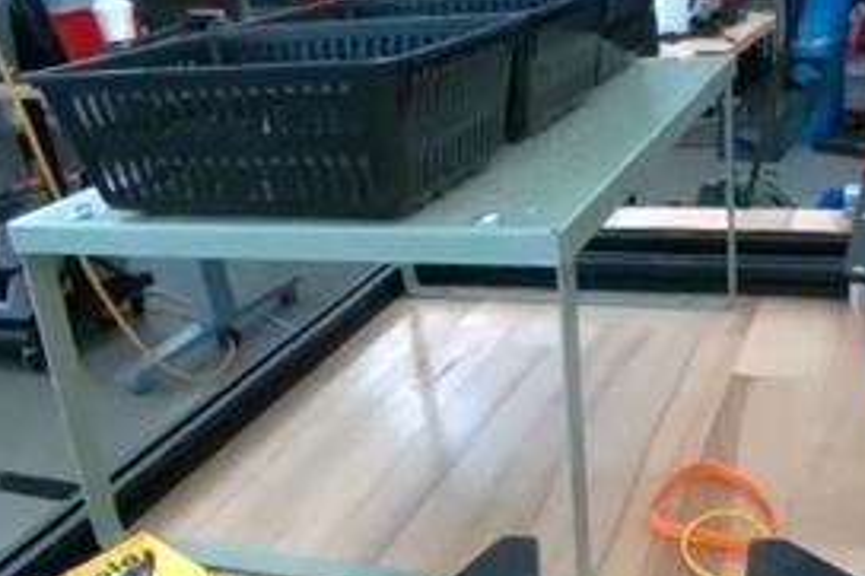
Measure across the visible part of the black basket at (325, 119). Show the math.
Physical span: about 15.9 cm
Opposite edges: (64, 130), (502, 113)
Span in pixels = sqrt((502 - 64)^2 + (130 - 113)^2) = 438 px
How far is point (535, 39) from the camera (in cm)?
41.3
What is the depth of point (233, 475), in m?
0.52
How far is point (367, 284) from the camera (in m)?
0.69
